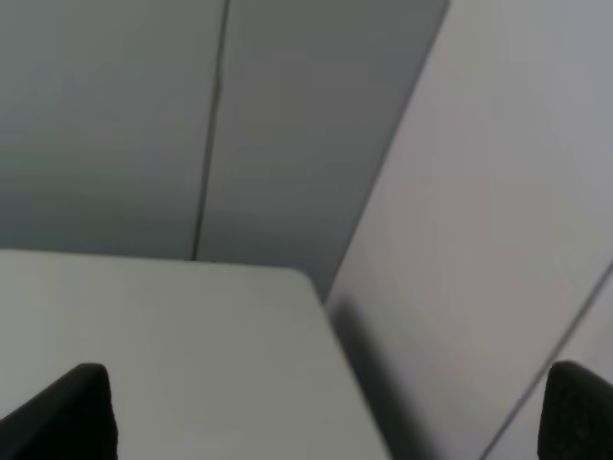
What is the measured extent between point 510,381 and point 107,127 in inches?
21.08

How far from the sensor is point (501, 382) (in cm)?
58.4

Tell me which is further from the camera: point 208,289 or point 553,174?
point 208,289

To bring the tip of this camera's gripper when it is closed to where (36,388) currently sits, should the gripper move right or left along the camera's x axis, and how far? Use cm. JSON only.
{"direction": "left", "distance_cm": 27.1}

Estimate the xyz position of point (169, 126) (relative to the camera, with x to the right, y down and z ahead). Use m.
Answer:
(-0.168, -0.133, 0.721)

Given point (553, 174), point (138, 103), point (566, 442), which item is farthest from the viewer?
point (138, 103)

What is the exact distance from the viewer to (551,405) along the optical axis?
4.53 inches

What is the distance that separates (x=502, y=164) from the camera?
1.950ft

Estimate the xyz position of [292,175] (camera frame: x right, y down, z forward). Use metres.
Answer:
(-0.016, -0.082, 0.810)

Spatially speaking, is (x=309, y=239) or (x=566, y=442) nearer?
(x=566, y=442)

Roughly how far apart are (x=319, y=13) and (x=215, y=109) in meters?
0.17

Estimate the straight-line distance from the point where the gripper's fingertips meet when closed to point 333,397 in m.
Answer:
0.56

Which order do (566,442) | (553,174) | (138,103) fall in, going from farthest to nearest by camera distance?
(138,103) → (553,174) → (566,442)

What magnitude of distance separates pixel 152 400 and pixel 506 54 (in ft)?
1.67

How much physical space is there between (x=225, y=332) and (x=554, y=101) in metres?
0.45

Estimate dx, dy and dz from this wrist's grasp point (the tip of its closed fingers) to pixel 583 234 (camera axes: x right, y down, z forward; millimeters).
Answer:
(235, -30, 379)

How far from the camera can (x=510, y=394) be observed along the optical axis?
57.2 centimetres

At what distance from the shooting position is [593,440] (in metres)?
0.10

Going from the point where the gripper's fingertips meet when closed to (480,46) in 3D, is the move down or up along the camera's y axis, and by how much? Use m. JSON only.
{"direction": "up", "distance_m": 0.235}

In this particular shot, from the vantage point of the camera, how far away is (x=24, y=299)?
0.69 meters

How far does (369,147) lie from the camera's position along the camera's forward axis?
0.81 metres

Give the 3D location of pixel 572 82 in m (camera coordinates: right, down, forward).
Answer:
(0.238, -0.134, 0.518)

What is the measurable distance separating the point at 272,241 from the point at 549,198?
44.7cm

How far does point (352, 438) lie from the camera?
61.4 centimetres

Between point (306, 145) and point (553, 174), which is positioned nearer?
point (553, 174)

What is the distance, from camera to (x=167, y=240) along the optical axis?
32.85 inches

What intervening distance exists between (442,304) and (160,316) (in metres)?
0.34
